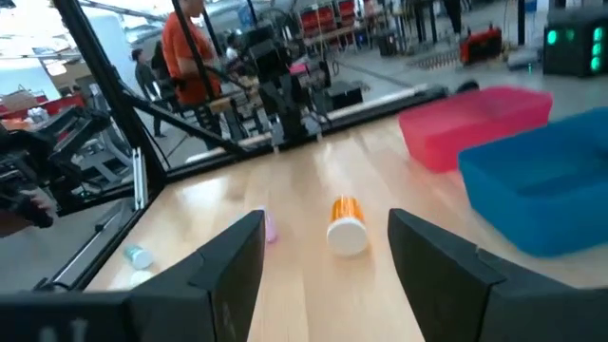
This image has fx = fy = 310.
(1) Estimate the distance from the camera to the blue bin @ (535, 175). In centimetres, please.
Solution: ~36.9 centimeters.
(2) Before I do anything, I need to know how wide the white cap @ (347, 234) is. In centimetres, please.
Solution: ~4.2 centimeters.
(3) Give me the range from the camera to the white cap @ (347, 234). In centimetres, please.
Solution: ~33.5 centimeters.
